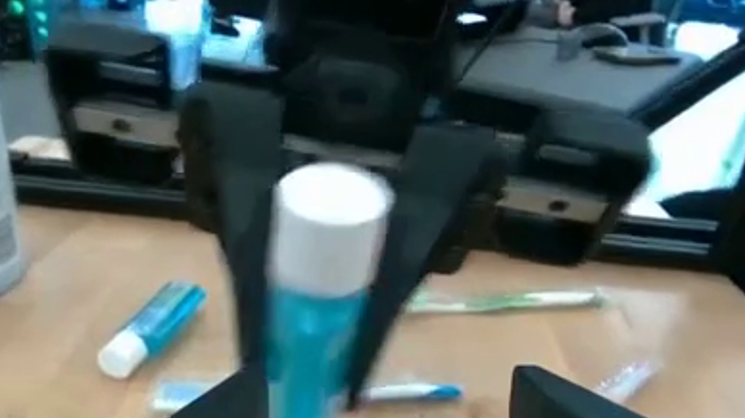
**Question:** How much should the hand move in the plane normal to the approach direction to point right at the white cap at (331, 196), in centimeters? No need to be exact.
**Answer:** Along its own axes, the gripper should go toward the white cap at (331, 196) by 1 centimetre left and 3 centimetres up.

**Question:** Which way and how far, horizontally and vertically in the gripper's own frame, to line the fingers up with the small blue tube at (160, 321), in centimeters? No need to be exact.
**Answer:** The alignment correction needed for the small blue tube at (160, 321) in the gripper's frame is 12 centimetres left and 11 centimetres down.

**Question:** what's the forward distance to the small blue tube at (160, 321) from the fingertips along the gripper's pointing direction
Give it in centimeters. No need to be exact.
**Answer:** The gripper's remaining advance to be level with the small blue tube at (160, 321) is 27 centimetres.

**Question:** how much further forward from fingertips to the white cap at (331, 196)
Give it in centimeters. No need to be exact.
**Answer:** For the fingertips to be even with the white cap at (331, 196), the arm must advance 3 centimetres.

